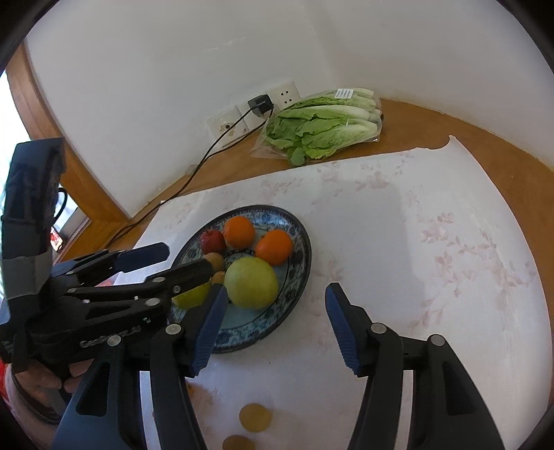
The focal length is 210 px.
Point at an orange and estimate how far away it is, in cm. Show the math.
Location: (276, 245)
Edge pixels: (262, 237), (287, 258)
Span in pixels = √((287 - 262)² + (258 - 237)²) = 33 px
True span ≈ 2.9 cm
Distance = focal length × true span / span in pixels = 210 × 2.9 / 33 = 18.5 cm
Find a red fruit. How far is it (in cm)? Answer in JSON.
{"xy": [212, 241], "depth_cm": 23.1}
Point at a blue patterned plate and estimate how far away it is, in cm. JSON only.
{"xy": [243, 327], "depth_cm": 17.3}
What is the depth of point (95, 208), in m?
0.424
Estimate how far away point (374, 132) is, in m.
0.275
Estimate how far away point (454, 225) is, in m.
0.155
